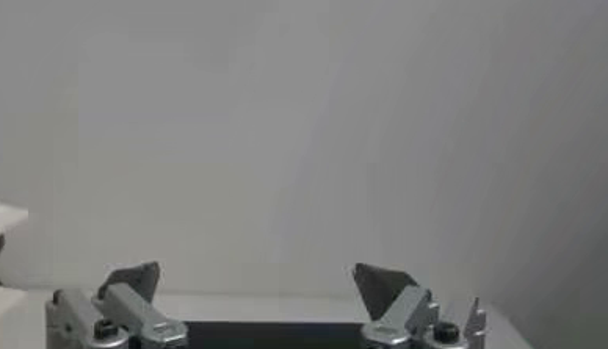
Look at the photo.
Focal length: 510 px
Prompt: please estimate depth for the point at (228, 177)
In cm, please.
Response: 62.7 centimeters

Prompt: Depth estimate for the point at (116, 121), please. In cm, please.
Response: 61.4 centimeters

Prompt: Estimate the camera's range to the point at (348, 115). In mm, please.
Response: 612 millimeters

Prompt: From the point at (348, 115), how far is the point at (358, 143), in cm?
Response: 3.5 centimeters

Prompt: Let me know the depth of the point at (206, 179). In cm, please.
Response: 62.8 centimeters

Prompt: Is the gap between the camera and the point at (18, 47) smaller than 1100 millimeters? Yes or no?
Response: Yes

